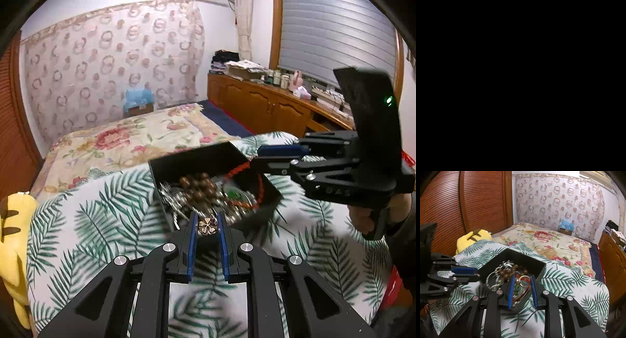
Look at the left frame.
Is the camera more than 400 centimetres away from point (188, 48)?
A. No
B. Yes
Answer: A
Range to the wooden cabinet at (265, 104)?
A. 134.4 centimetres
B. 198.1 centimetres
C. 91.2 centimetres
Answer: A
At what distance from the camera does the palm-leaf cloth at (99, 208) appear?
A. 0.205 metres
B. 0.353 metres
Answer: A
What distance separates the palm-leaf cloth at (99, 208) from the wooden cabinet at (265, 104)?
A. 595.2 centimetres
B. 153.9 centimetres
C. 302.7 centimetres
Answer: B
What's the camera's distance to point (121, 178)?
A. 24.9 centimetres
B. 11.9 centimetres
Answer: A
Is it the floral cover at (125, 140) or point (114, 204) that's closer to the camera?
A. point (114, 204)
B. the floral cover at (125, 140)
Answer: A
